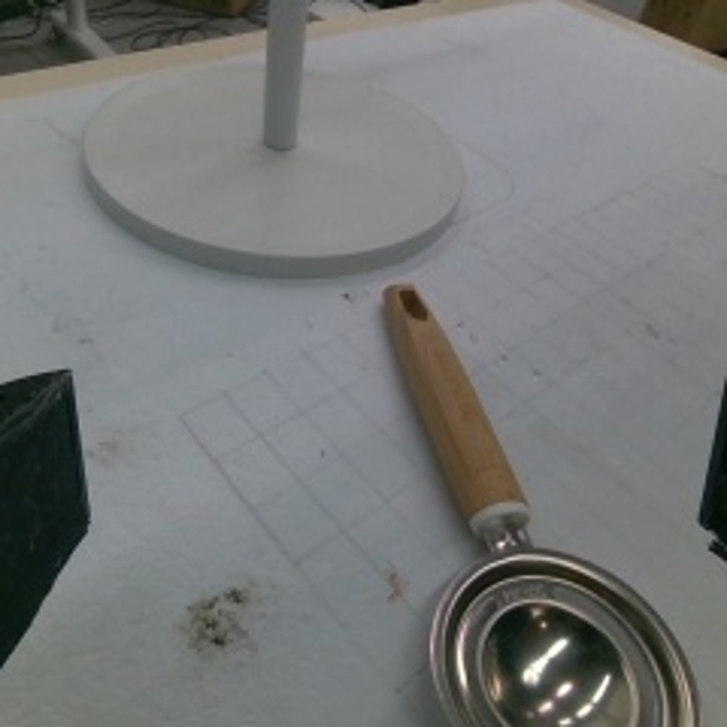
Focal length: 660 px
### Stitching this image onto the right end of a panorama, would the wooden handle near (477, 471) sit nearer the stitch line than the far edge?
no

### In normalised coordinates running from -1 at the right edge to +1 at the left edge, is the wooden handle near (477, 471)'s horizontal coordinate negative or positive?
negative

